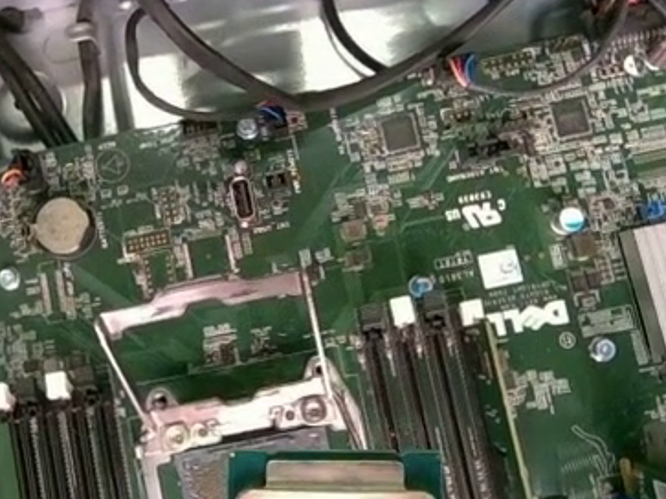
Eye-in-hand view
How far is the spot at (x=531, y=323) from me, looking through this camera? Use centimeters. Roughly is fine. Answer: approximately 26 cm
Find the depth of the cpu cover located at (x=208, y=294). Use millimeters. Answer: approximately 240 mm
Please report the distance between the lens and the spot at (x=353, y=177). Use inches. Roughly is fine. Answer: approximately 10 in
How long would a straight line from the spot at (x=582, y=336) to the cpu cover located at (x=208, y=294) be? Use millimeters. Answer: approximately 127 mm
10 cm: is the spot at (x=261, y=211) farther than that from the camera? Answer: yes
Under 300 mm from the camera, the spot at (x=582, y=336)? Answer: yes
